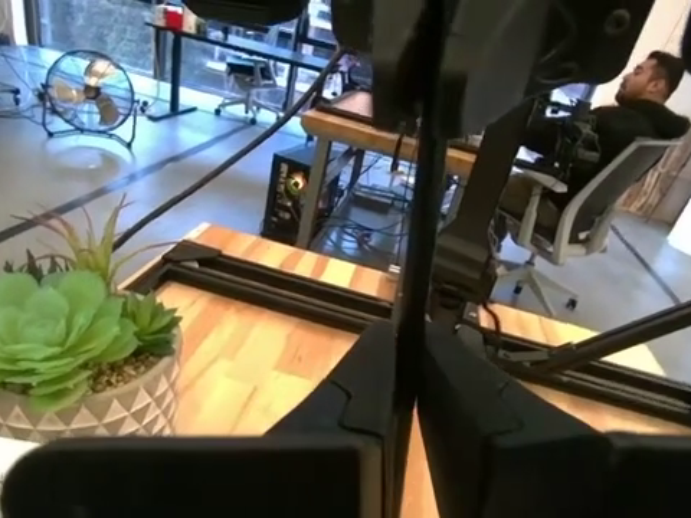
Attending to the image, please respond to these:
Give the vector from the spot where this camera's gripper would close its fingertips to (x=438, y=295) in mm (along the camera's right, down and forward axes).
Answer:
(103, 26, 476)

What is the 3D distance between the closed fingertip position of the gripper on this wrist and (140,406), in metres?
0.26

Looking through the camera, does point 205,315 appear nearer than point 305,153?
Yes

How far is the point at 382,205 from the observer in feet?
9.81

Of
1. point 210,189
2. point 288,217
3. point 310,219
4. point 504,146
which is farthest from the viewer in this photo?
point 210,189

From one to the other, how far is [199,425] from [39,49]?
5.09m

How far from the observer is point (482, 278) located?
0.56 m

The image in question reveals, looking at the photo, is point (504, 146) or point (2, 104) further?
point (2, 104)

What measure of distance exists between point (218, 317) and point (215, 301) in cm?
3.6

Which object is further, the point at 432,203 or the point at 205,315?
the point at 205,315

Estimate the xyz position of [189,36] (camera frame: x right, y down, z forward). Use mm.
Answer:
(-1299, -1855, 3929)

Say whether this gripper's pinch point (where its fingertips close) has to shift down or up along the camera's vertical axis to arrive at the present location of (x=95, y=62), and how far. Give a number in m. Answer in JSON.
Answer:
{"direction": "up", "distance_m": 1.393}

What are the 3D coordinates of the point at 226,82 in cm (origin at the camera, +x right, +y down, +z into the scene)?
(-109.8, -163.5, 436.7)

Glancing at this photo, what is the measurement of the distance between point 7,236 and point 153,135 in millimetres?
1811

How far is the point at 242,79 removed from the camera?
4336mm

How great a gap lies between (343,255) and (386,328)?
7.161ft

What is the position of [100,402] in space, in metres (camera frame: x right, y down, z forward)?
(-0.150, 0.088, 0.288)

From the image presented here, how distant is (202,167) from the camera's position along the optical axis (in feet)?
11.01

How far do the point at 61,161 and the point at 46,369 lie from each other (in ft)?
10.63

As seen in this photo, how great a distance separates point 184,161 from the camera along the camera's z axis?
3.38m

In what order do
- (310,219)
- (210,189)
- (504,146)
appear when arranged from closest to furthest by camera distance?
(504,146)
(310,219)
(210,189)

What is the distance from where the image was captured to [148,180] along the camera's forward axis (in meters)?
2.97

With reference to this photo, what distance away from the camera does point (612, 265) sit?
3227 millimetres

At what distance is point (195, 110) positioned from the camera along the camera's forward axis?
4584 mm

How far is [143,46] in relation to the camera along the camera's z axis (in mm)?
4238

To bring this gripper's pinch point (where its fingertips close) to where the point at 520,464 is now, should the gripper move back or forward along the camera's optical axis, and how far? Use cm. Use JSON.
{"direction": "back", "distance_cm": 6.0}

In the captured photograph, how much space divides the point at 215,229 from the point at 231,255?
12.7 cm
